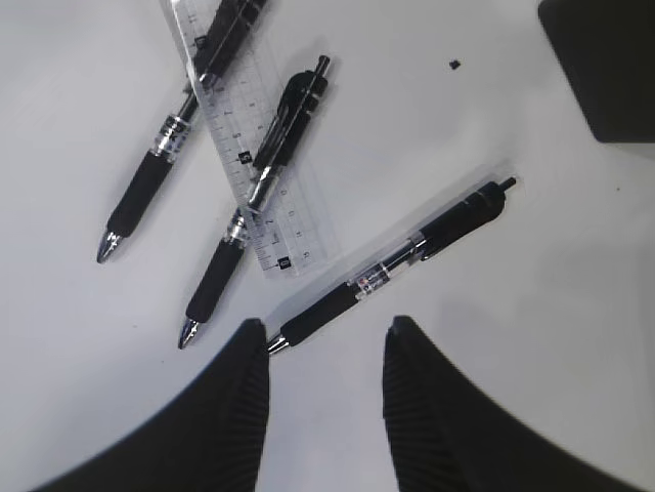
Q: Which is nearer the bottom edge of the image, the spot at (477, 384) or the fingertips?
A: the spot at (477, 384)
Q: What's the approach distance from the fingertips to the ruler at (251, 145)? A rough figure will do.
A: 12 cm
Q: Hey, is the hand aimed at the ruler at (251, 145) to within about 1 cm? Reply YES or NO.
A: NO
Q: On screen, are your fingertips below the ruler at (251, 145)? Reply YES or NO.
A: YES
